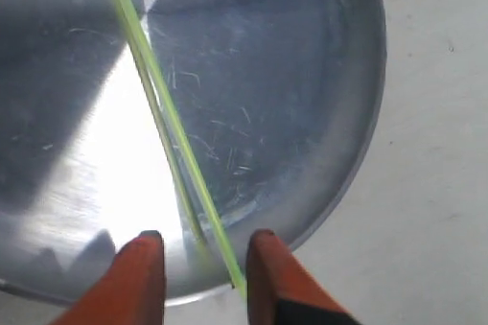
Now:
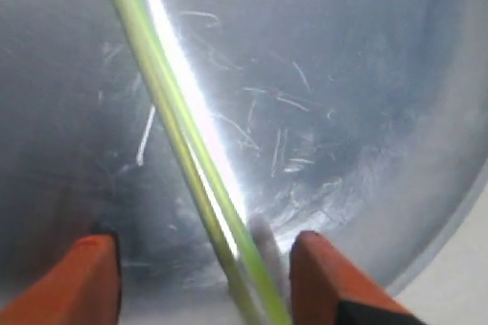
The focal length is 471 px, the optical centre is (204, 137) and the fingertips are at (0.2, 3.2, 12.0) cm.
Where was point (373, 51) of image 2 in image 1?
[289, 102]
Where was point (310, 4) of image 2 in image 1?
[253, 71]
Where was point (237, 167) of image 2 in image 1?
[204, 170]
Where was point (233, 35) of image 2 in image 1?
[206, 88]
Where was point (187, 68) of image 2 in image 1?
[178, 108]
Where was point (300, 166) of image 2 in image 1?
[243, 171]
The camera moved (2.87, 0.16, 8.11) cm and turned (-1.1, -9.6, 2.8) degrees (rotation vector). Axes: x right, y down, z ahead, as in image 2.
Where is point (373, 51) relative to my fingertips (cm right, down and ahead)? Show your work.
Same point in image 1: (289, 102)
Lens distortion: small
Without the rotation = (289, 102) rotated by (1.1, 9.6, -2.8) degrees = (372, 85)
Parallax in y = 85 - 51 = 34 px
Pixels from centre = 85 - 137 = -52 px
Depth = (focal length · move down - pixels from centre · move ahead) / parallax = (471 · 0.16 - (-52) · 8.11) / 34 = (75.36 - (-421.72)) / 34 = 497.08 / 34 = 14.6 cm
Right of the camera = (x - centre x) · depth / focal length = (373 - 204) · 14.6 / 471 = 5.2 cm
Down from the camera = (y - centre y) · depth / focal length = (51 - 137) · 14.6 / 471 = -2.7 cm
From the fingertips = (right, down, depth) - fingertips = (5.2, -2.7, 14.6) - (0.2, 3.2, 12.0) = (5.0, -5.9, 2.6) cm
Between the fingers? no
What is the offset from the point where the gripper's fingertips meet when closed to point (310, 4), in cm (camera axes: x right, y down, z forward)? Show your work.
Same point in image 1: (253, 71)
Lens distortion: small
Without the rotation = (253, 71) rotated by (1.1, 9.6, -2.8) degrees = (332, 55)
Parallax in y = 55 - 4 = 51 px
Pixels from centre = 55 - 137 = -82 px
Depth = (focal length · move down - pixels from centre · move ahead) / parallax = (471 · 0.16 - (-82) · 8.11) / 51 = (75.36 - (-665.02)) / 51 = 740.38 / 51 = 14.5 cm
Right of the camera = (x - centre x) · depth / focal length = (310 - 204) · 14.5 / 471 = 3.3 cm
Down from the camera = (y - centre y) · depth / focal length = (4 - 137) · 14.5 / 471 = -4.1 cm
From the fingertips = (right, down, depth) - fingertips = (3.3, -4.1, 14.5) - (0.2, 3.2, 12.0) = (3.1, -7.3, 2.5) cm
Between the fingers? no
